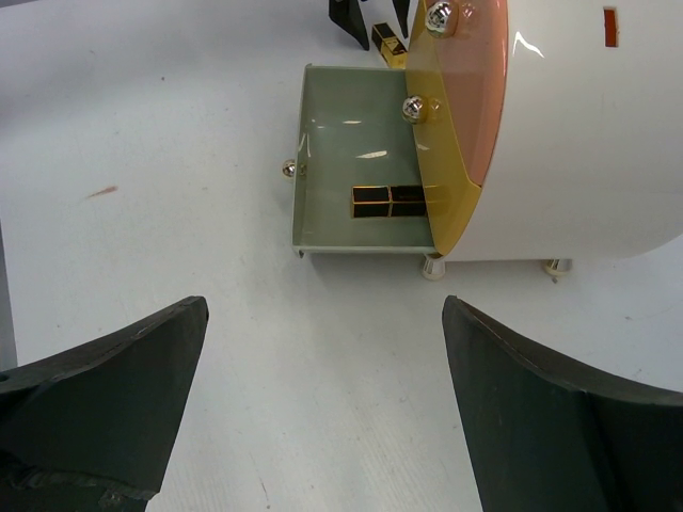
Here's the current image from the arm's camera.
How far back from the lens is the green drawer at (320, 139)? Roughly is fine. The camera sees the green drawer at (320, 139) at a depth of 450 mm.
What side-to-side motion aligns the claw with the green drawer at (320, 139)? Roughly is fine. The left-right offset of the green drawer at (320, 139) with respect to the end effector is 19 mm left.
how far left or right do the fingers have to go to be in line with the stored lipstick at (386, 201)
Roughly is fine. The TCP must translate sideways to align with the stored lipstick at (386, 201), by 48 mm right.
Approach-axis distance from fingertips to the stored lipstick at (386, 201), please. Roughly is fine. The gripper's remaining advance to be level with the stored lipstick at (386, 201) is 216 mm.
